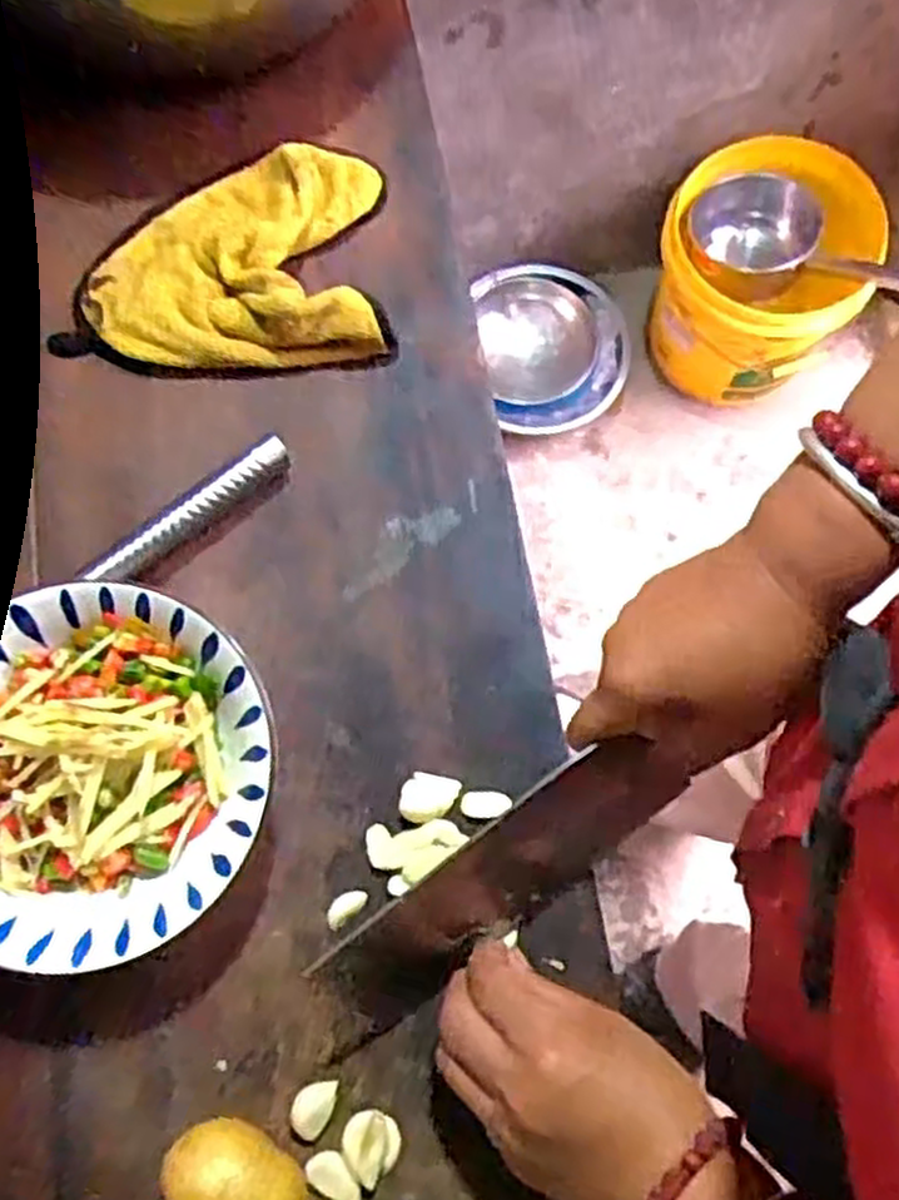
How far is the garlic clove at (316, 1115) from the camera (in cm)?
45.3
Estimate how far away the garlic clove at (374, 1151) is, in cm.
44.5
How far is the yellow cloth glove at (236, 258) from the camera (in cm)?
55.9
